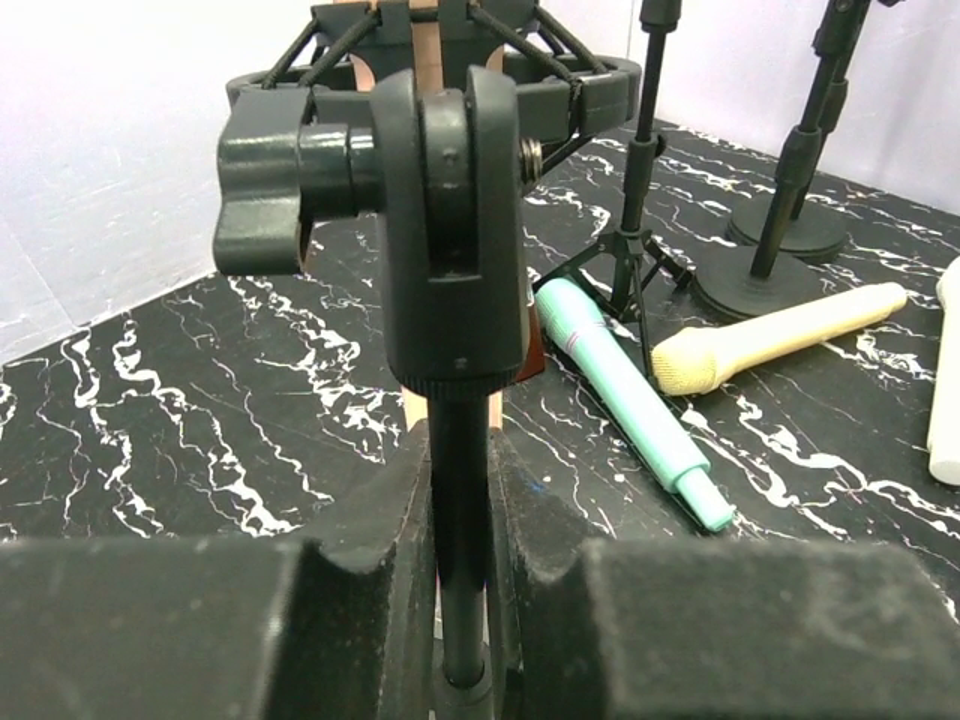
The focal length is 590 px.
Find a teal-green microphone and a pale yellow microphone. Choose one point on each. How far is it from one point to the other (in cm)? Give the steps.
Teal-green microphone: pixel (572, 318), depth ≈ 46.0 cm
Pale yellow microphone: pixel (695, 360), depth ≈ 41.5 cm
Gap in the image plane ≈ 8.6 cm
Depth gap = 46.0 - 41.5 = 4.5 cm
Straight-line distance = sqrt(gap in the image plane^2 + depth gap^2) = sqrt(8.6^2 + 4.5^2) = 9.7 cm
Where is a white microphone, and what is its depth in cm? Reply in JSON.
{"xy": [945, 416], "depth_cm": 38.8}
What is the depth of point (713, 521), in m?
0.350
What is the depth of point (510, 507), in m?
0.089
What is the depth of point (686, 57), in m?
0.781
